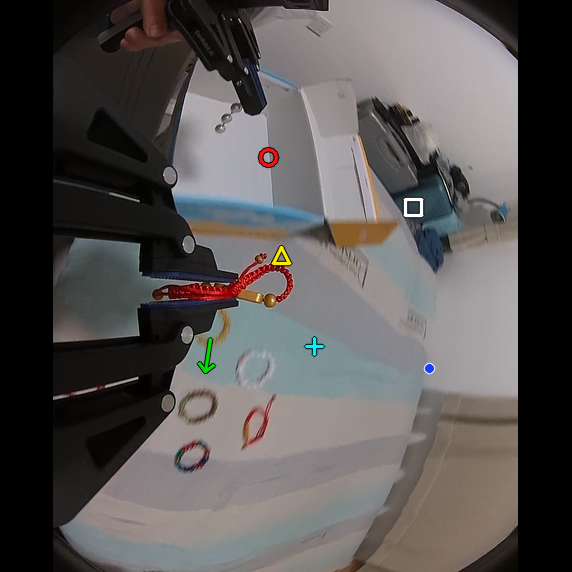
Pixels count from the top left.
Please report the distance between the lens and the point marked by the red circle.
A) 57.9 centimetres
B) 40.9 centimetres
B
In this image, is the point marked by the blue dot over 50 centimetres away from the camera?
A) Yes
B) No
A
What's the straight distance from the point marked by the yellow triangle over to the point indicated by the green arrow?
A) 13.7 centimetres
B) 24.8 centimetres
B
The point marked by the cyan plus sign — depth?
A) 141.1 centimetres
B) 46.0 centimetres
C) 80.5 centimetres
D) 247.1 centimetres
B
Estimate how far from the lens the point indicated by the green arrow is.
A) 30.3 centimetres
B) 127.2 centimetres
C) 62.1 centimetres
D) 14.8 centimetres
A
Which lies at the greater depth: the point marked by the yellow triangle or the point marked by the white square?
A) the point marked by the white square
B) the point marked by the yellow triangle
A
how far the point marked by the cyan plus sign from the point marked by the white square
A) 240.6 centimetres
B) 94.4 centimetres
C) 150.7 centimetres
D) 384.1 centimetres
B
